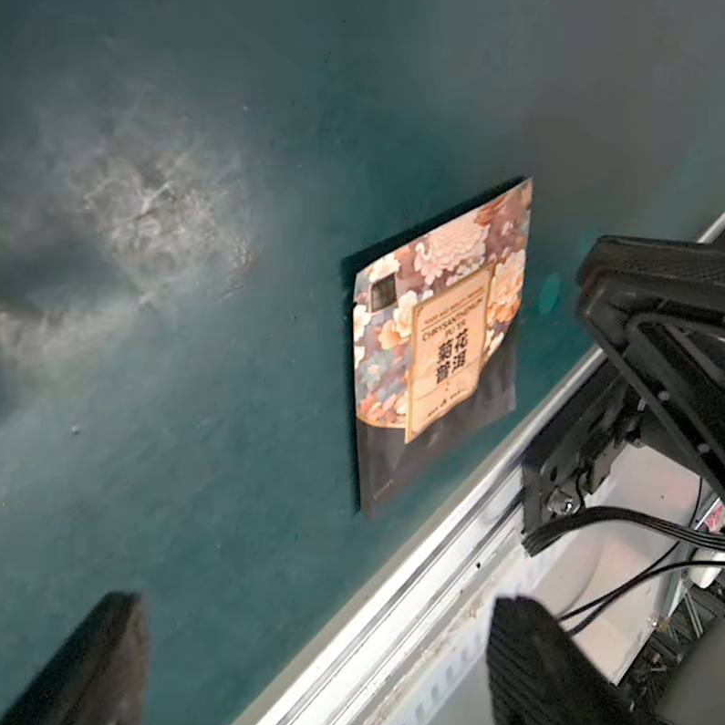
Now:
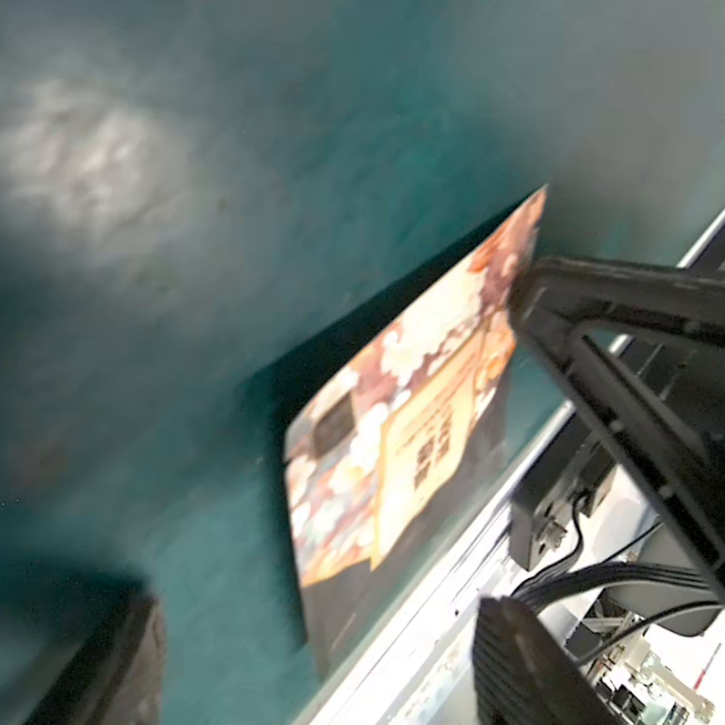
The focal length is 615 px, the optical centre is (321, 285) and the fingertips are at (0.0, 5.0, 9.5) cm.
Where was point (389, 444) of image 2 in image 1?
[418, 326]
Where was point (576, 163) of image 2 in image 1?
[551, 169]
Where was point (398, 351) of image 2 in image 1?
[426, 259]
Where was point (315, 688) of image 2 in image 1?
[368, 561]
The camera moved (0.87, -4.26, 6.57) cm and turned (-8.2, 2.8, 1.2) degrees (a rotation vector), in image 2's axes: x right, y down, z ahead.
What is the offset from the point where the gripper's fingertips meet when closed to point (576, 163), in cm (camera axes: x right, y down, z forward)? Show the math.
Match in image 1: (551, 169)
Lens distortion: small
With the camera's turn undone = (551, 169) rotated by (8.2, -2.8, -1.2) degrees = (522, 73)
Shift in y = 73 - 163 = -90 px
Pixels from centre = 73 - 285 = -212 px
Depth = (focal length × move down - pixels from centre × move ahead) / shift = (615 × (-4.26) - (-212) × 6.57) / (-90) = (-2619.9 - (-1392.84)) / (-90) = -1227.06 / (-90) = 13.6 cm
Right of the camera ≈ 5.7 cm
Down from the camera ≈ -2.5 cm
Offset = (right, down, depth) - fingertips = (5.7, -2.5, 13.6) - (0.0, 5.0, 9.5) = (5.7, -7.5, 4.1) cm
Between the fingers? no
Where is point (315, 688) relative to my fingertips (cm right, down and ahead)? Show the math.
Match in image 1: (368, 561)
Lens distortion: small
With the camera's turn undone = (368, 561) rotated by (8.2, -2.8, -1.2) degrees = (341, 460)
Shift in y = 460 - 688 = -228 px
Pixels from centre = 460 - 285 = 175 px
Depth = (focal length × move down - pixels from centre × move ahead) / shift = (615 × (-4.26) - 175 × 6.57) / (-228) = (-2619.9 - 1149.75) / (-228) = -3769.65 / (-228) = 16.5 cm
Right of the camera ≈ -0.1 cm
Down from the camera ≈ 10.2 cm
Offset = (right, down, depth) - fingertips = (-0.1, 10.2, 16.5) - (0.0, 5.0, 9.5) = (-0.1, 5.2, 7.0) cm
Between the fingers? no
